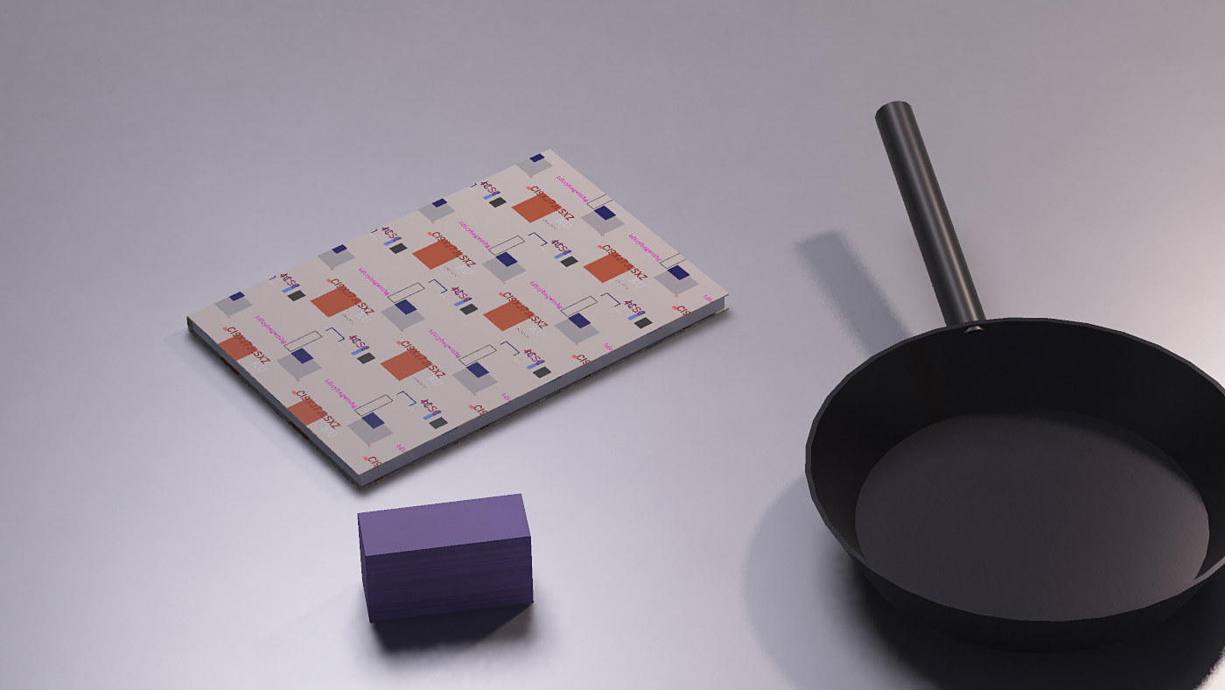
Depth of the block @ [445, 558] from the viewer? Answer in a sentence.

It's about 2.23 m away.

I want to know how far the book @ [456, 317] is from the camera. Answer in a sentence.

It's roughly 2.42 m from the lens.

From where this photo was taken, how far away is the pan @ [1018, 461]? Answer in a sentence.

I'd say 2.33 m.

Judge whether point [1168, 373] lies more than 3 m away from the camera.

No

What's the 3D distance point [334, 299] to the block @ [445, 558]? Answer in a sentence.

It's about 0.26 m.

